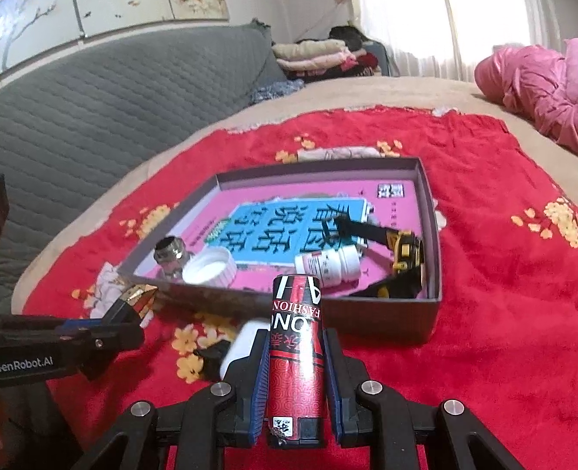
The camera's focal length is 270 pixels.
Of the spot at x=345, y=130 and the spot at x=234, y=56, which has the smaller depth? the spot at x=345, y=130
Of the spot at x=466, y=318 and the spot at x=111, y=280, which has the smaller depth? the spot at x=466, y=318
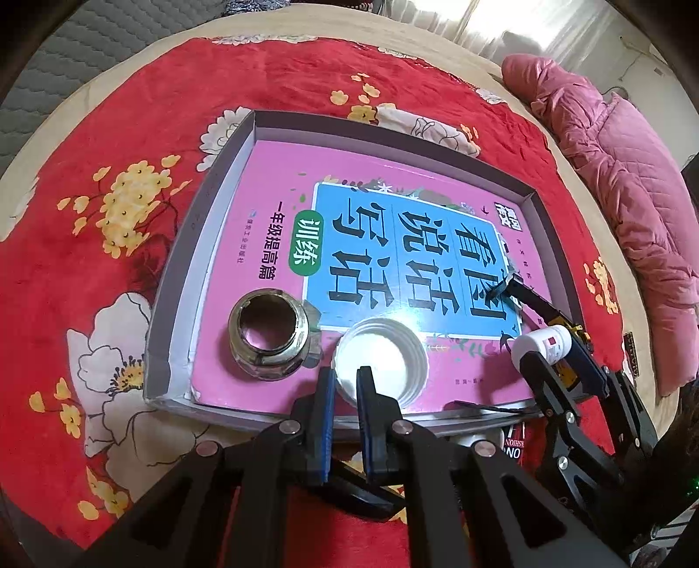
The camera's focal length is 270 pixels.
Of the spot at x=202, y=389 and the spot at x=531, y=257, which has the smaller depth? the spot at x=202, y=389
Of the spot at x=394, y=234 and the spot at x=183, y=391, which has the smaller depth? the spot at x=183, y=391
